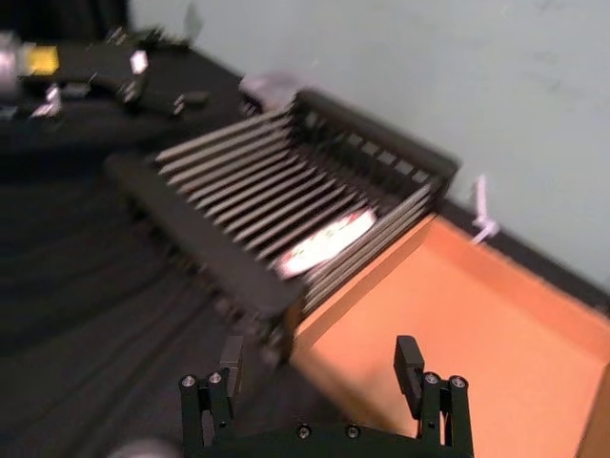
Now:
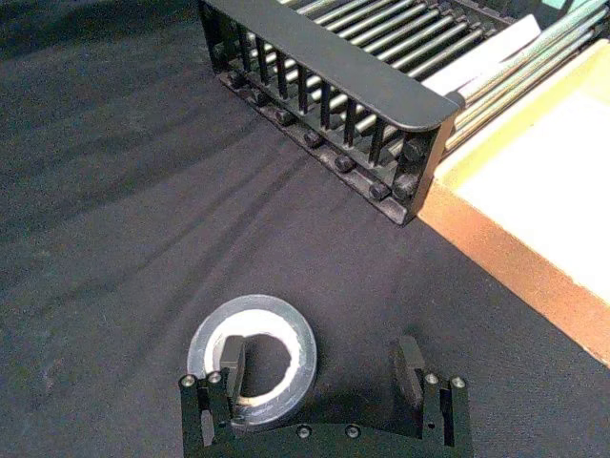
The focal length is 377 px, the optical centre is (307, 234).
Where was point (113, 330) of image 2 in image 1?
out of view
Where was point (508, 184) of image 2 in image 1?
[365, 328]
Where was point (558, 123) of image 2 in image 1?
[407, 273]
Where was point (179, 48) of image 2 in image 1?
[104, 196]
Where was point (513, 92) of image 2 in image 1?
[361, 260]
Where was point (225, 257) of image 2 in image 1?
[121, 404]
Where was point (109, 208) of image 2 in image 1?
[14, 358]
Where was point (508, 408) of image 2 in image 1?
out of view
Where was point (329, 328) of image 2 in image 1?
out of view
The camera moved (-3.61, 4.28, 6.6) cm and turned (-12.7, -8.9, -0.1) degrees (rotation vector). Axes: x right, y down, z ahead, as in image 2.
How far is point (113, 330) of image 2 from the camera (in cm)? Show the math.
Same point in image 1: out of view, so can't triangulate
Depth ~ 20.6 cm
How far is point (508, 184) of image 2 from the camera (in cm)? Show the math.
Same point in image 1: (365, 328)
Lens distortion: small
Without the rotation = (365, 328) rotated by (12.7, 8.9, 0.1) degrees = (424, 244)
Disparity in x = 424 - 508 = -84 px
Pixels from centre = 424 - 307 = 117 px
Depth = (focal length * move right - pixels from centre * move ahead) / disparity = (377 * (-3.61) - 117 * 6.6) / (-84) = (-1360.97 - 772.2) / (-84) = -2133.17 / (-84) = 25.4 cm
